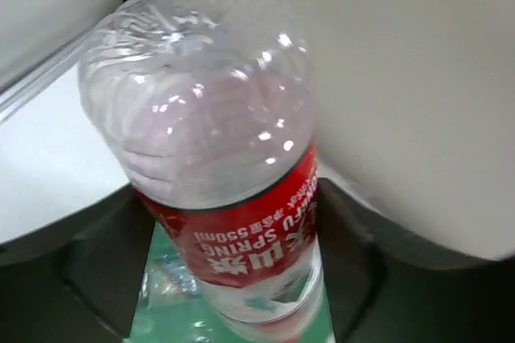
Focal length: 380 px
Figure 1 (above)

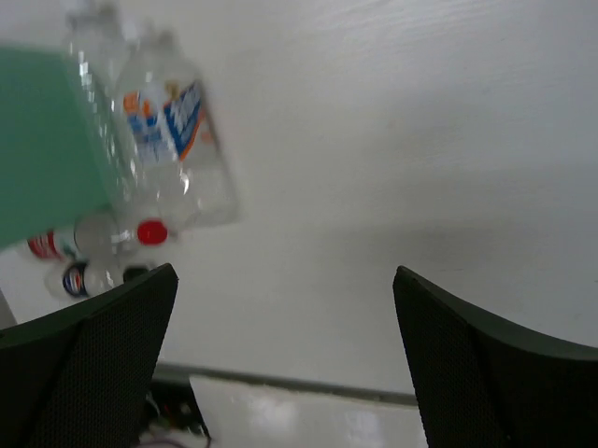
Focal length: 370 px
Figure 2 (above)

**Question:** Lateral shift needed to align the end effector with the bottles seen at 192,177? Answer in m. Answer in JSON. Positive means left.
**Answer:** {"left_m": 0.113}

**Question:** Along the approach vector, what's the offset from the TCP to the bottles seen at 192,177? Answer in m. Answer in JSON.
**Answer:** {"value_m": 0.215}

